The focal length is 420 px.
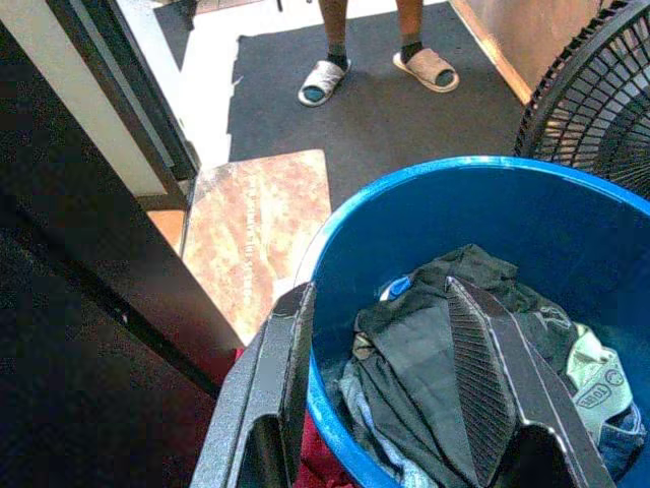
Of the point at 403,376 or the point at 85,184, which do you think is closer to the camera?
the point at 85,184

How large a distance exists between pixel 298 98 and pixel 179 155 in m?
0.453

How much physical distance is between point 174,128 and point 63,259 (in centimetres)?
90.5

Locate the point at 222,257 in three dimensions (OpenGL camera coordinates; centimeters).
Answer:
(-25.9, -2.4, -98.8)

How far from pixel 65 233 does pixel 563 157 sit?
43.8cm

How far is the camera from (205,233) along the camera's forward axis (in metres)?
1.041

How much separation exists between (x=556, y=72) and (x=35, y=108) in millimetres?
425

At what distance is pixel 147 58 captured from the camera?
0.972 meters

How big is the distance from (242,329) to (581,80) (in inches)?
27.93

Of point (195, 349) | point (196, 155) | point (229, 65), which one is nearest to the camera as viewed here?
point (195, 349)

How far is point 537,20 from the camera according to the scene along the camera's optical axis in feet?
3.503

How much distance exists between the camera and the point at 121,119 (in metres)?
0.901

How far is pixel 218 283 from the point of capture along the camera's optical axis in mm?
946

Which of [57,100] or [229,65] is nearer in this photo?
[57,100]

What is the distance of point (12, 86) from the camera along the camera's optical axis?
0.739 feet

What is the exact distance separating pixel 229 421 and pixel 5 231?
0.670ft

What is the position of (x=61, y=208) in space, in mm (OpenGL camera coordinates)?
(-160, 23, -246)

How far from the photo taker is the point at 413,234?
0.419 m

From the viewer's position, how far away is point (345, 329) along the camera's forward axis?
1.333 ft

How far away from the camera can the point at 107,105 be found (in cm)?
88.1

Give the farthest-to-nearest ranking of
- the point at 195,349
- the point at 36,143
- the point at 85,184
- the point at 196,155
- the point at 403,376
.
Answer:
the point at 196,155 > the point at 195,349 > the point at 403,376 > the point at 85,184 > the point at 36,143

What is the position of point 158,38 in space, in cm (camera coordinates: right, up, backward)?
(-44.4, 53.7, -106.3)

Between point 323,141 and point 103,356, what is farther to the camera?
point 323,141
